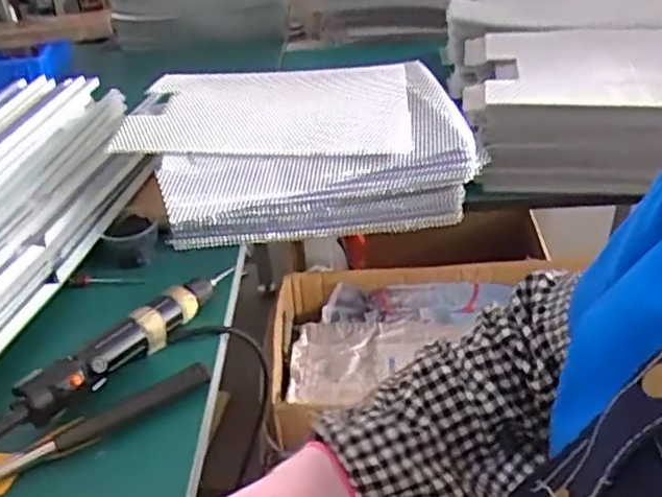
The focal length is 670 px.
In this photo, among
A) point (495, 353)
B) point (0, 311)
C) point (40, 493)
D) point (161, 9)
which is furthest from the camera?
point (161, 9)

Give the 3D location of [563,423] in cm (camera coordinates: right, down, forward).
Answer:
(10.9, 8.2, 31.6)

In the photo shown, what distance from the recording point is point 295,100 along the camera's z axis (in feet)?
2.699

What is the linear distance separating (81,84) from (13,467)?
0.475 meters

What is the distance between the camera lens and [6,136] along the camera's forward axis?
697 millimetres

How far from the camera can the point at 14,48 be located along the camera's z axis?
100.0 cm

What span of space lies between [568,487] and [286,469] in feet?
0.586

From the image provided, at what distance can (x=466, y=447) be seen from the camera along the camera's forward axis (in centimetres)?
43.0

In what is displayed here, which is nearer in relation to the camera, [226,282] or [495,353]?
[495,353]

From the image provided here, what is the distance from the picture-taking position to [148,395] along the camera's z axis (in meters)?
0.564

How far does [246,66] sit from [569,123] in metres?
0.560

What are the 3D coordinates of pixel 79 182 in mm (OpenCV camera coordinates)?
(-274, -72, 728)

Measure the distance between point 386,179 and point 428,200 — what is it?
64 millimetres

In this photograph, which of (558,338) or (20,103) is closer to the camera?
(558,338)

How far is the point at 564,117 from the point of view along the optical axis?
0.739 metres

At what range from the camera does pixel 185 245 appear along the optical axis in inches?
29.62

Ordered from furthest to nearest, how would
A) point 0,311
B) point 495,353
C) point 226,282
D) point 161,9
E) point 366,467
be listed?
1. point 161,9
2. point 226,282
3. point 0,311
4. point 495,353
5. point 366,467

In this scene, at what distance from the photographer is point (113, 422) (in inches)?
21.57

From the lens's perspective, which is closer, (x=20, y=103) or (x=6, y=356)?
(x=6, y=356)

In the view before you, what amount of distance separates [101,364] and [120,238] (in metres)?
0.178

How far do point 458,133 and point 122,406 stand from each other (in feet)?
1.407

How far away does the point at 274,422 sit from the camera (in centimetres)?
73.0

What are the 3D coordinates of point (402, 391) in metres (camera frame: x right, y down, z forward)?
(0.047, 0.094, 0.444)
